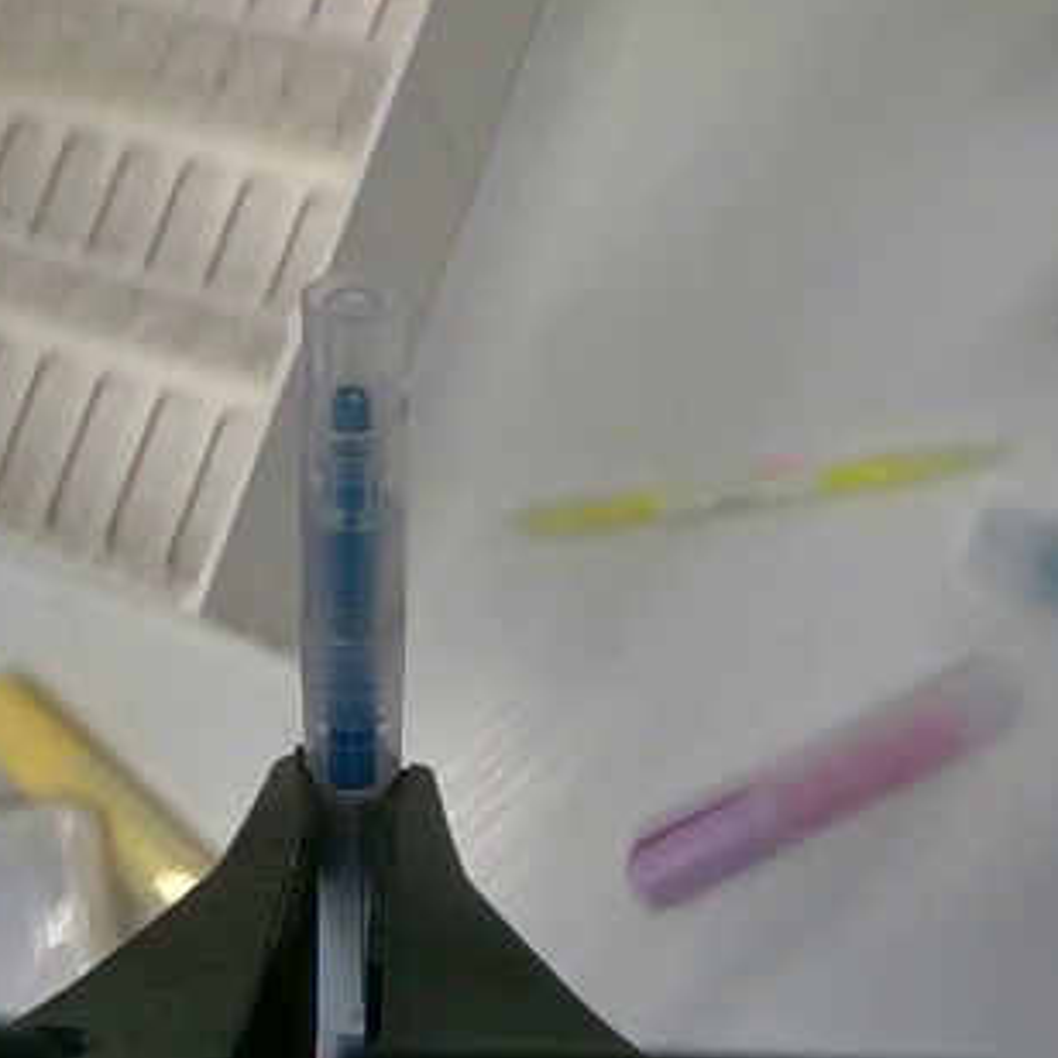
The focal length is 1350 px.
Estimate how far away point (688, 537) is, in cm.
41.2
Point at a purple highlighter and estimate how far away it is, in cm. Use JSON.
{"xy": [956, 705], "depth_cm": 38.5}
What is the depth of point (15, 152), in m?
0.48
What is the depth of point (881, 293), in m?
0.41
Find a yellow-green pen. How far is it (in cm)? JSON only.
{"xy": [781, 482], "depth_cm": 40.9}
